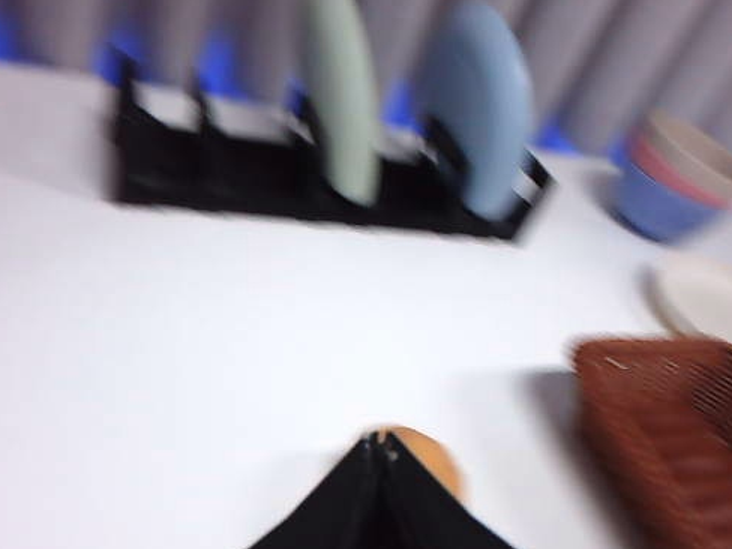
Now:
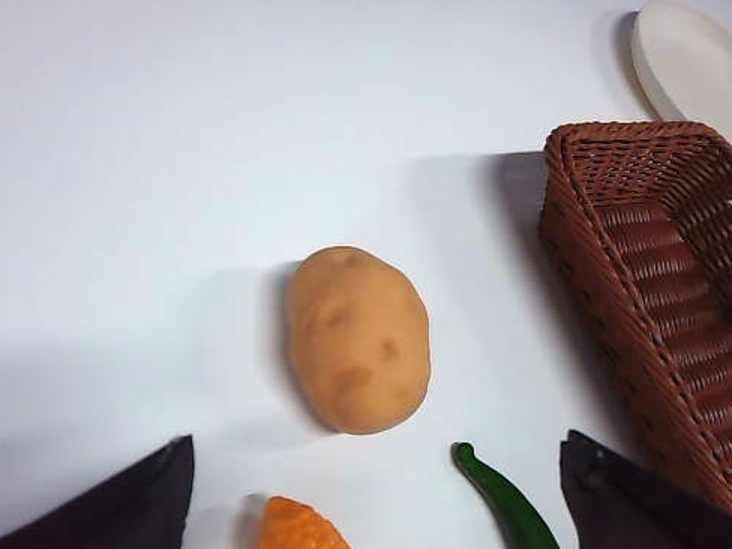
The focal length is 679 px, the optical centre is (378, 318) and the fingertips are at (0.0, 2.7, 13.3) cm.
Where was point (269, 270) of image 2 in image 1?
[325, 451]
